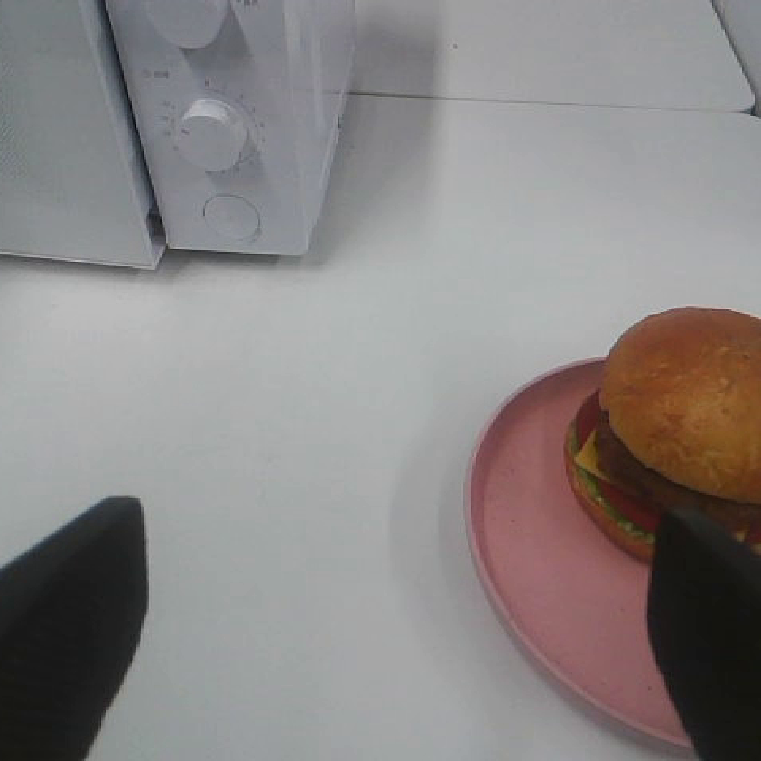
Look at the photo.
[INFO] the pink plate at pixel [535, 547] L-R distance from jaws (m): 0.065 right
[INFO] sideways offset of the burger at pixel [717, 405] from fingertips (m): 0.131 right
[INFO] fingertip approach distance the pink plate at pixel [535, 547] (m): 0.217
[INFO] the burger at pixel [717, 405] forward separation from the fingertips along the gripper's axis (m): 0.194
